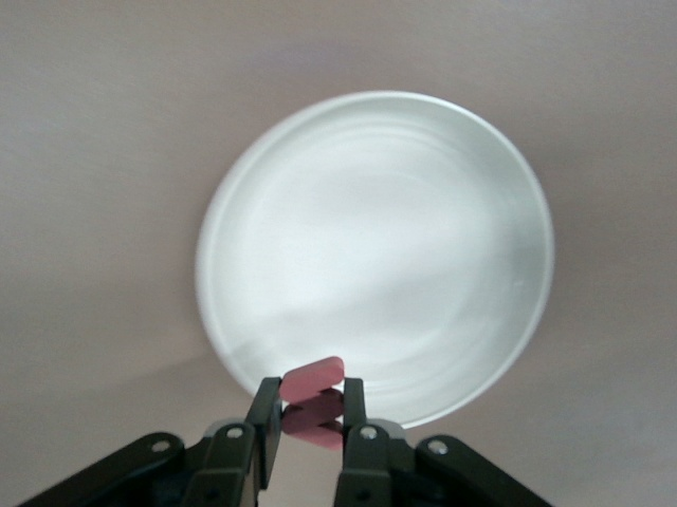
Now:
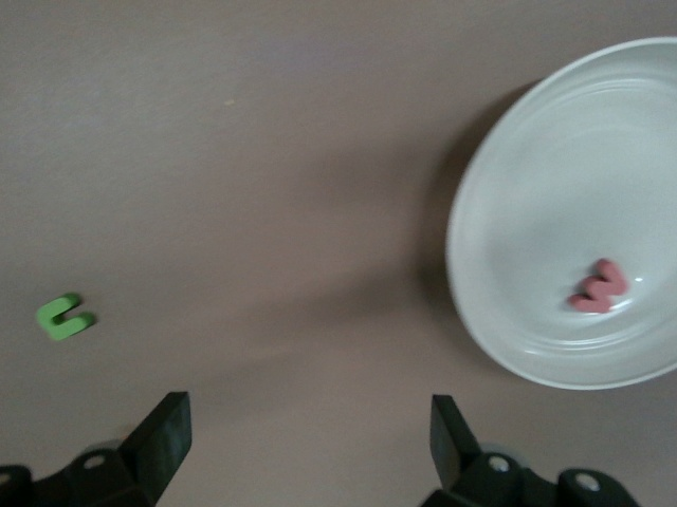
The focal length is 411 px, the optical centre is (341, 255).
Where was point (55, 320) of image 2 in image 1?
out of view
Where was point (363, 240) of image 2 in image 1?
[131, 288]
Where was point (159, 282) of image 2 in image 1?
out of view
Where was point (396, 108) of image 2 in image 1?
[149, 155]
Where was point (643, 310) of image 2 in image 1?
[433, 351]
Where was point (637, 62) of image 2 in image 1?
[375, 115]
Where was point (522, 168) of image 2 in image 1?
[285, 214]
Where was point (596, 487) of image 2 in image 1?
on the gripper
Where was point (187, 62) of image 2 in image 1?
out of view
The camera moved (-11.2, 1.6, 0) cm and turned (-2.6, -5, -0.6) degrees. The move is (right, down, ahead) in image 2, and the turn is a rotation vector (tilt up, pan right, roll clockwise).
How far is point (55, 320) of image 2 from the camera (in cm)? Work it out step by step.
In image 1: out of view, so can't triangulate
Estimated depth ≈ 24.6 cm
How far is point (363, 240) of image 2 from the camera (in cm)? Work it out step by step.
In image 1: (131, 288)
Lens distortion: small
With the camera's turn undone = (131, 288) rotated by (2.6, 5, 0.6) degrees = (175, 266)
Disparity in x = 175 - 363 = -188 px
Pixels from centre = 175 - 341 = -166 px
Depth = (focal length * move right - pixels from centre * move ahead) / disparity = (411 * (-11.2) - (-166) * 0) / (-188) = (-4603.2 - 0) / (-188) = -4603.2 / (-188) = 24.5 cm
